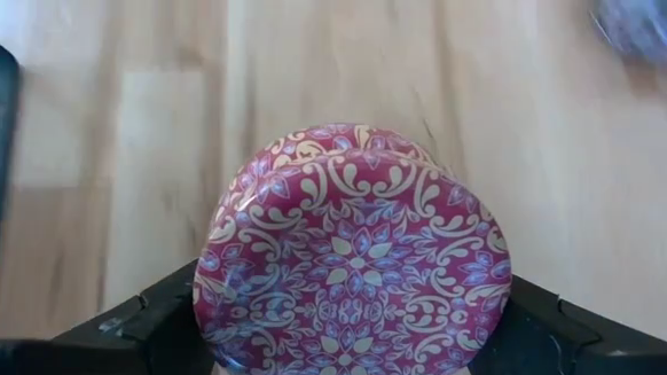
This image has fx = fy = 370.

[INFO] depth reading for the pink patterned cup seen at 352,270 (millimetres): 68
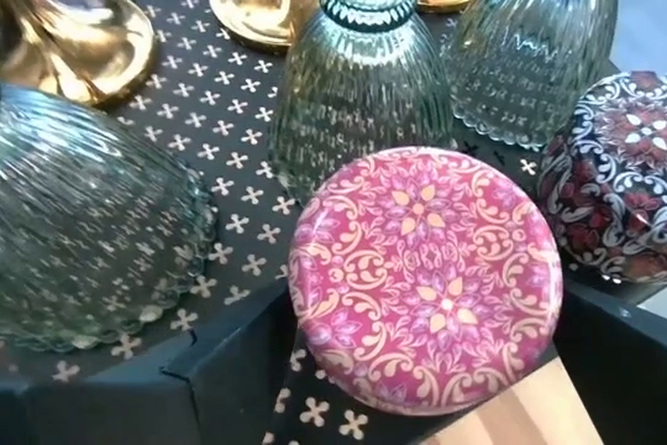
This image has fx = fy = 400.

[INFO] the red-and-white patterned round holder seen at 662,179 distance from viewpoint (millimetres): 100
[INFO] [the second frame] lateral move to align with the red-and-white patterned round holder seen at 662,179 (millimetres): right: 57
